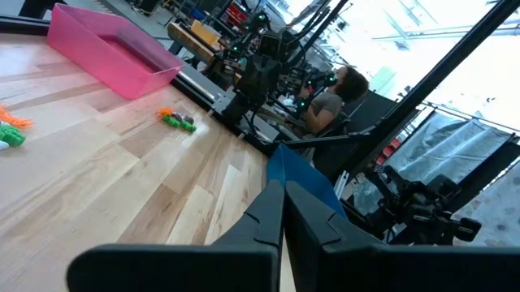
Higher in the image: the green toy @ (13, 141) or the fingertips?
the green toy @ (13, 141)
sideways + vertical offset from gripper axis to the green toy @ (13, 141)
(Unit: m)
left 0.259 m; down 0.027 m
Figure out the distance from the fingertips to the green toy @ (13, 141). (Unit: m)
0.300 m
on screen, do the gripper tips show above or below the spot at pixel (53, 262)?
above
